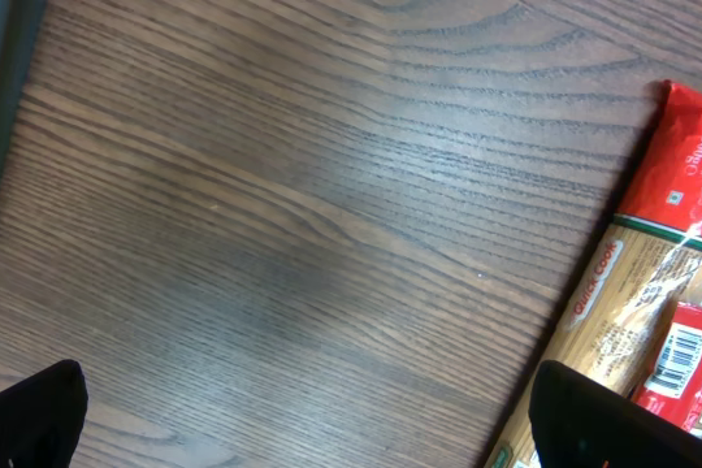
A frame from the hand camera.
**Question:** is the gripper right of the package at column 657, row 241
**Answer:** no

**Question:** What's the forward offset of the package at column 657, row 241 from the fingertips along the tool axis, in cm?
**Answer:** 10.5 cm

